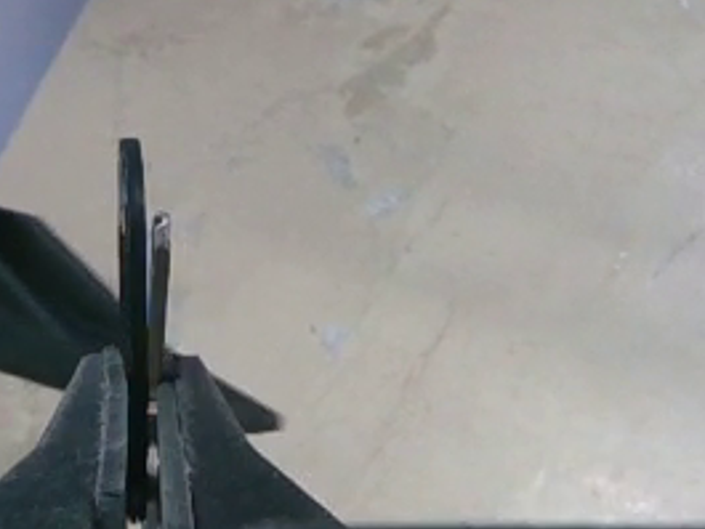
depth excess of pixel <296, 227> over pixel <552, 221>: 7.9 cm
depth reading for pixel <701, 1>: 50.5 cm
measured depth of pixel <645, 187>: 48.8 cm
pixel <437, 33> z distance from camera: 58.2 cm
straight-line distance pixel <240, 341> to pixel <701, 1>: 26.2 cm
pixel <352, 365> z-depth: 53.8 cm
